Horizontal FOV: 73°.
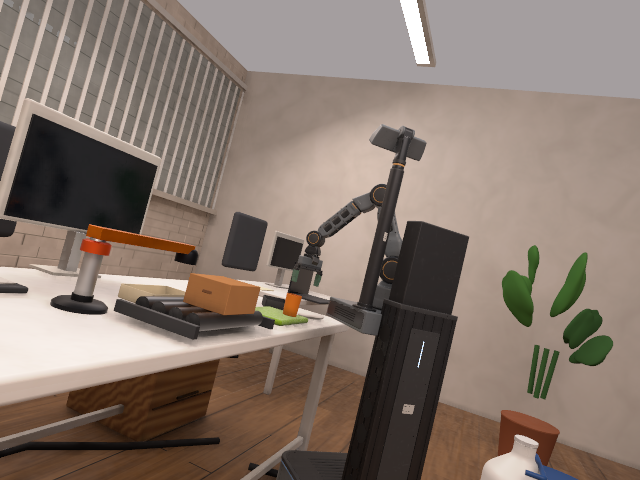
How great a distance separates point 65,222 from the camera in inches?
65.31

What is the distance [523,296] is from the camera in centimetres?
297.1

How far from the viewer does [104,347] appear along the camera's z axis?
91.4 centimetres

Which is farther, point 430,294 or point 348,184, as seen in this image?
point 348,184

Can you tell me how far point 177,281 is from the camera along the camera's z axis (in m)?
2.338

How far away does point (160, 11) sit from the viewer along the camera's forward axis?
4007 millimetres

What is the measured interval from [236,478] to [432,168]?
3.575 metres

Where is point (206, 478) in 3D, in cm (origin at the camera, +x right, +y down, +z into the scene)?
(-50.6, 106.4, 191.7)

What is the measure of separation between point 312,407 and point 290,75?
13.994 ft

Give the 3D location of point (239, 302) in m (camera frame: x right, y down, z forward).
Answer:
(-0.244, 0.190, 1.303)

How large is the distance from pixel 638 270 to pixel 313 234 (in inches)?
137.77

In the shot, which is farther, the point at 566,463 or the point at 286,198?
the point at 286,198

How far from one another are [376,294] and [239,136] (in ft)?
14.008

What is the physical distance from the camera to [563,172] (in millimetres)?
4144

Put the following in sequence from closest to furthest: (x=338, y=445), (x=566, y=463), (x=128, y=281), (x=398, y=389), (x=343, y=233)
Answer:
(x=398, y=389) → (x=128, y=281) → (x=338, y=445) → (x=566, y=463) → (x=343, y=233)

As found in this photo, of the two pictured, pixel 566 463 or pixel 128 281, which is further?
pixel 566 463

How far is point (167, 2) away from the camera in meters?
4.184

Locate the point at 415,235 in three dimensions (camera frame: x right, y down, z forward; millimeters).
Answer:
(334, -16, 1503)

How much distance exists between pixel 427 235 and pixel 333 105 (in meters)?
3.929

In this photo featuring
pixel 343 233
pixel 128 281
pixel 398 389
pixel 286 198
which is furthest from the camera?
pixel 286 198

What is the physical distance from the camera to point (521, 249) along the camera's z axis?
4181 mm

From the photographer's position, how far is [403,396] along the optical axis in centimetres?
147.6

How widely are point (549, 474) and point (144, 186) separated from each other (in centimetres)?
268.3
